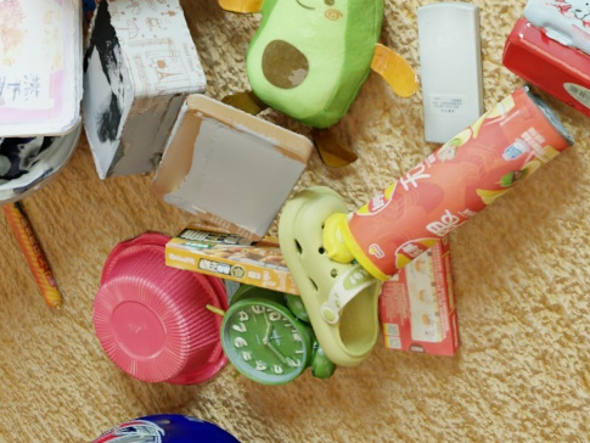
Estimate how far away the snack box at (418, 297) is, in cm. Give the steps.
Edges: (442, 240), (442, 355)
True size across the line of sight ≈ 11.6 cm
Size in the image = 355 − 240 = 115 px
Focal length ≈ 1120 px
Distance from the camera = focal length × true size ÷ size in the image = 1120 × 11.6 ÷ 115 = 113.0 cm
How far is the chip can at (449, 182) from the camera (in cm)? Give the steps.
Edges: (336, 260), (554, 112)
True size across the line of sight ≈ 24.0 cm
Size in the image = √((554 − 336)² + (260 − 112)²) = 263 px
Distance from the camera = focal length × true size ÷ size in the image = 1120 × 24.0 ÷ 263 = 102.2 cm
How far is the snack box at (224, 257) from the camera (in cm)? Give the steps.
Edges: (165, 245), (288, 271)
True size across the line of sight ≈ 13.4 cm
Size in the image = √((288 − 165)² + (271 − 245)²) = 126 px
Distance from the camera = focal length × true size ÷ size in the image = 1120 × 13.4 ÷ 126 = 119.1 cm
